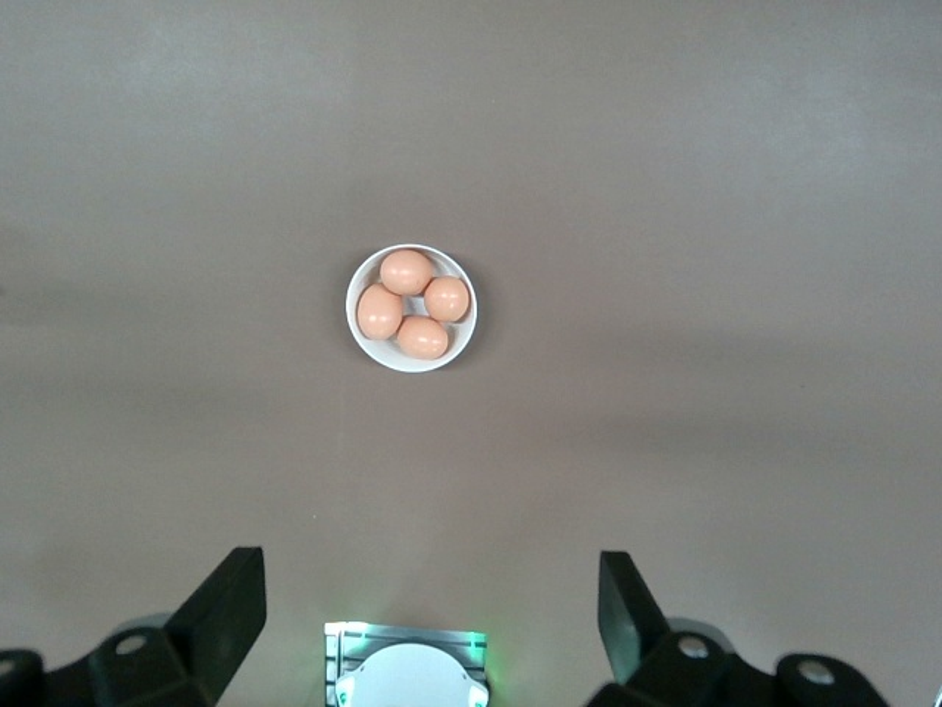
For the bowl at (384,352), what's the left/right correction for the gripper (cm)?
left 7.1 centimeters
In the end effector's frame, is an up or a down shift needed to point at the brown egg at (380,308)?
up
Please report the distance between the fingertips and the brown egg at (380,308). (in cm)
about 38.0 centimeters
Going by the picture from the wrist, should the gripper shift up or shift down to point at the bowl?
up
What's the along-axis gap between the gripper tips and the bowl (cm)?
about 38.4 centimeters
